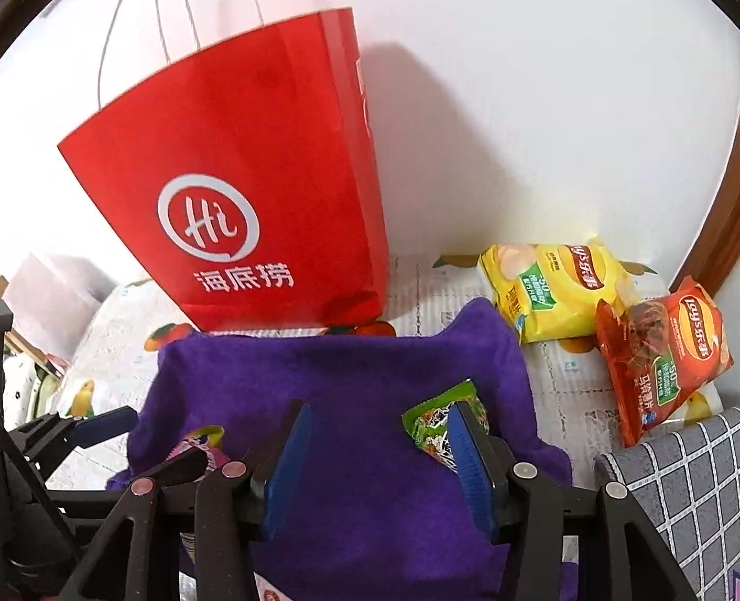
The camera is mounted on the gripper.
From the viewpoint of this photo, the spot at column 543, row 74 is 21 centimetres away.
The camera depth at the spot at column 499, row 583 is 13 centimetres.
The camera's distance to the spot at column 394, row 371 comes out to 26 centimetres.
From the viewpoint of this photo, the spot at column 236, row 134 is 16 centimetres away.
